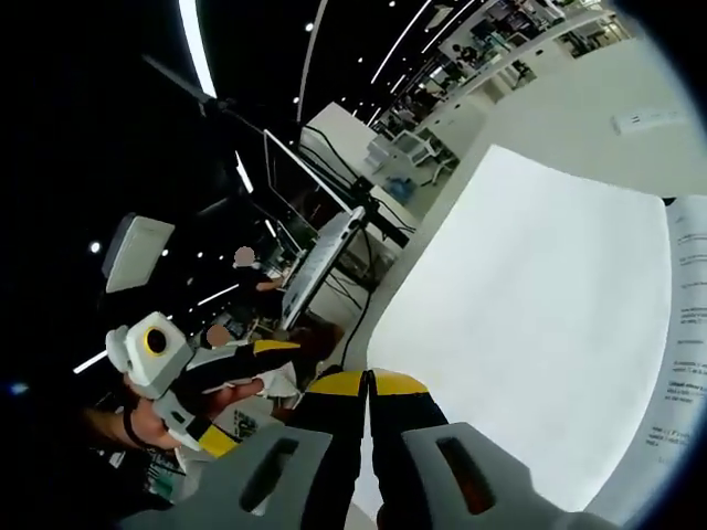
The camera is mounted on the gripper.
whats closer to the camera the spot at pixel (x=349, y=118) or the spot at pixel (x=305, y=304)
spot at pixel (x=305, y=304)
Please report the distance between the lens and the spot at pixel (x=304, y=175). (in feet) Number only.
1.3
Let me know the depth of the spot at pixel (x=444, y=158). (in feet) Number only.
9.2
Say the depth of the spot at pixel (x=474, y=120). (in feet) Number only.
6.0
